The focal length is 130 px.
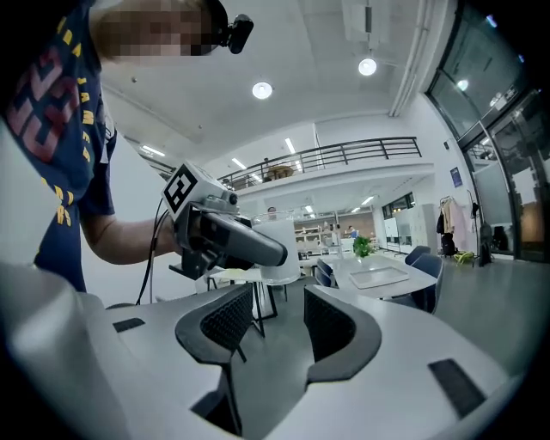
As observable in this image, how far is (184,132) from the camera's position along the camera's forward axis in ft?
13.589

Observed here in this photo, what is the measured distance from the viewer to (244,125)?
417.1 cm

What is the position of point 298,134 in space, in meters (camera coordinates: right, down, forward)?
(1.003, -3.816, 5.021)

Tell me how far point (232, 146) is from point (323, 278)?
228.55 inches

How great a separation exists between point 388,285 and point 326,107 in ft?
16.934

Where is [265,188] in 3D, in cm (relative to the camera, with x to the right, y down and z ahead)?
(-32.0, -98.5, 381.8)

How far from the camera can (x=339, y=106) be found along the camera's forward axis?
128.54 inches

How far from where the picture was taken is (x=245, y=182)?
4510 mm

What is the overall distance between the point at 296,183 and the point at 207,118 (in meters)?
4.225

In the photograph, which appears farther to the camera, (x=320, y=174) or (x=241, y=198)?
(x=241, y=198)

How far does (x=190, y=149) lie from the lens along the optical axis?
16.330ft

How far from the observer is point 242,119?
393.9 centimetres

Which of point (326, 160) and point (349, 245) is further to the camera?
point (349, 245)

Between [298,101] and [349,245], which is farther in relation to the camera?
[349,245]

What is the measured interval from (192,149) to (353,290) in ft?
23.858

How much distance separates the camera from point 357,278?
0.821 meters

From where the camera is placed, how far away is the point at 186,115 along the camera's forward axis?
3.447 meters
